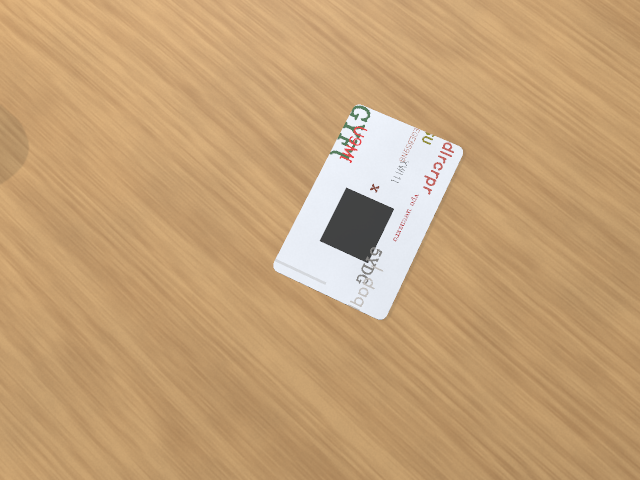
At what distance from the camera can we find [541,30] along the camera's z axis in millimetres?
348

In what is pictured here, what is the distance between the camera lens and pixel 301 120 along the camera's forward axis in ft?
1.13

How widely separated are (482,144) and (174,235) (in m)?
0.14

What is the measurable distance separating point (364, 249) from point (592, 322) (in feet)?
0.33

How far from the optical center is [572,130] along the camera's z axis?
0.34 meters

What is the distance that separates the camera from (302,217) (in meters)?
0.33

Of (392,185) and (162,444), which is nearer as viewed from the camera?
(162,444)

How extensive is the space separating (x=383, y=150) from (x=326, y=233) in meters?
0.05

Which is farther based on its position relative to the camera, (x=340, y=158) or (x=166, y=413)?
(x=340, y=158)

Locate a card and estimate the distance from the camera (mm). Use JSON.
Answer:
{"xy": [368, 211], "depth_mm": 331}

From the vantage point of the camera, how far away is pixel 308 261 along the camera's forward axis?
12.87 inches

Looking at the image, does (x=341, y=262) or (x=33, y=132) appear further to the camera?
(x=33, y=132)

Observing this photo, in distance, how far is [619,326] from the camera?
0.31m

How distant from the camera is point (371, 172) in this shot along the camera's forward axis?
1.100 feet

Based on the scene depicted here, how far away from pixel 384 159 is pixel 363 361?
0.295 ft

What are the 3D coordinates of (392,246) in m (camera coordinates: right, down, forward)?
(0.031, 0.003, 0.326)

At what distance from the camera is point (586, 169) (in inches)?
13.00

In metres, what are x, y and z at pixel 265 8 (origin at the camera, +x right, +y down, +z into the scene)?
(-0.026, -0.111, 0.360)
